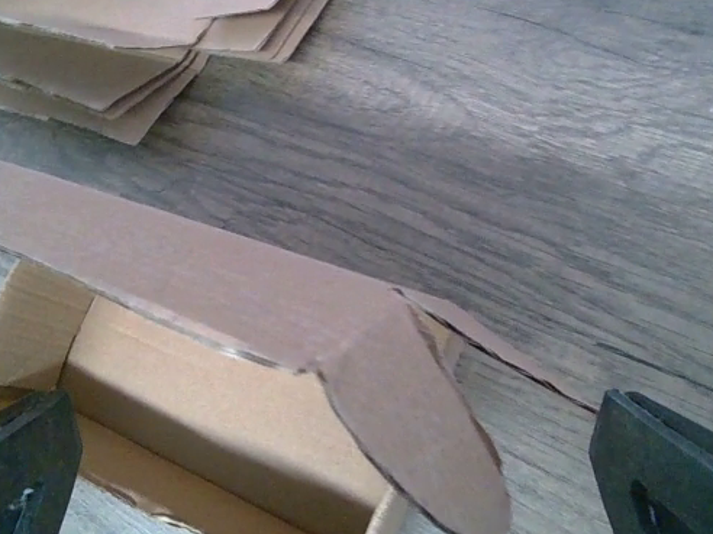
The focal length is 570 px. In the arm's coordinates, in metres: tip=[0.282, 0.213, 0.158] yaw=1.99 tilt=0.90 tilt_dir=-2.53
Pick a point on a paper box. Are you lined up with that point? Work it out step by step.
Paper box: pixel (263, 388)
Where the gripper would land if lowered straight down: (421, 458)
Gap right in the picture ≈ -0.067 m
Gap up in the picture ≈ 0.029 m
Picture right, in the arm's axes = (cos(yaw), sin(yaw)) = (cos(1.99), sin(1.99)) = (-0.407, 0.913)
Picture up, in the arm's axes = (-sin(yaw), cos(yaw)) = (-0.913, -0.407)
Move = gap right × picture right + gap up × picture up = -0.067 × (-0.407, 0.913) + 0.029 × (-0.913, -0.407) = (0.001, -0.073) m
Target = tip + move = (0.282, 0.213) + (0.001, -0.073) = (0.283, 0.140) m
Length of the move = √(0.001² + (-0.073)²) = 0.073 m
Lined up (within 0.02 m)? 0.073 ≥ 0.02, so no
